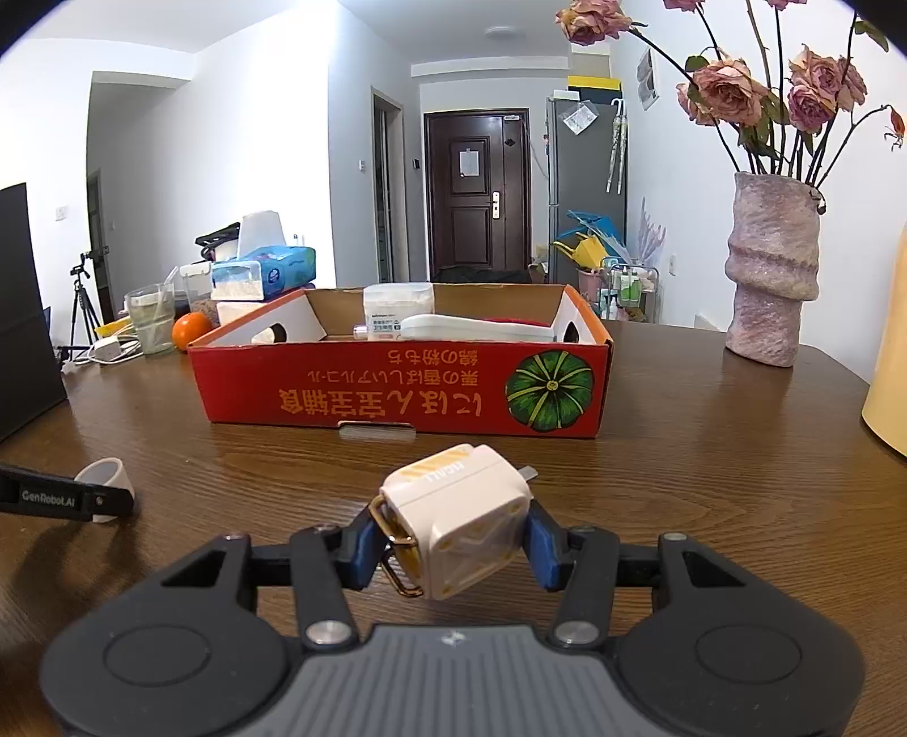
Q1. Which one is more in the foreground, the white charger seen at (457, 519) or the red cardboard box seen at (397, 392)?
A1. the white charger

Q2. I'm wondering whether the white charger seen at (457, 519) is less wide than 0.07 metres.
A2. yes

